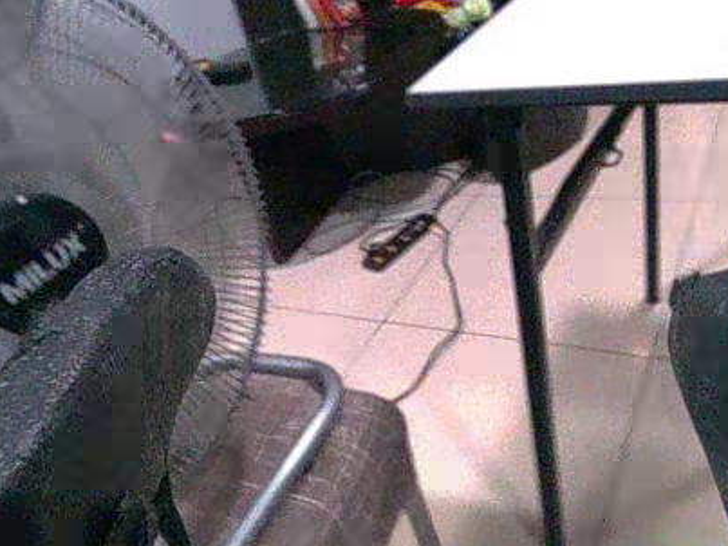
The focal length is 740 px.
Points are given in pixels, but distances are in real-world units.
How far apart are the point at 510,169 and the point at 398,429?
26.2 cm

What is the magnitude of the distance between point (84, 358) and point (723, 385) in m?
0.07

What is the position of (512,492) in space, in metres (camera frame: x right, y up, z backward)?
(0.203, -0.300, -1.022)

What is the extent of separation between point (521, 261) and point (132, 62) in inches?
16.71

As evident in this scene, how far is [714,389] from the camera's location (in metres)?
0.09

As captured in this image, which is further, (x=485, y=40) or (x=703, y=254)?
(x=703, y=254)

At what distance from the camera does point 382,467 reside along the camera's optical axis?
677mm

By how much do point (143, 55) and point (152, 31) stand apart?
16mm

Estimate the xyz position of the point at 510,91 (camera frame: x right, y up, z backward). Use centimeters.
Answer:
(11.4, 14.0, -56.2)

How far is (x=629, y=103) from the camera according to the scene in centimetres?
52.1

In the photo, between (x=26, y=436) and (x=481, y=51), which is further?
(x=481, y=51)

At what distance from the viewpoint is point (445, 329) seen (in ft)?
4.35

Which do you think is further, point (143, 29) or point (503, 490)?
point (503, 490)

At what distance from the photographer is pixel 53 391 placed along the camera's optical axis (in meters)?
0.07

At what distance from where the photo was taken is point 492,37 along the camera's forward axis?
70.8 centimetres

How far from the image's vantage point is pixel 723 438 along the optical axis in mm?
85

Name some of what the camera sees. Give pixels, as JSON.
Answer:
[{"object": "grey standing fan", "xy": [11, 268]}]

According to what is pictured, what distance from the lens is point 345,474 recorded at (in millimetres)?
655
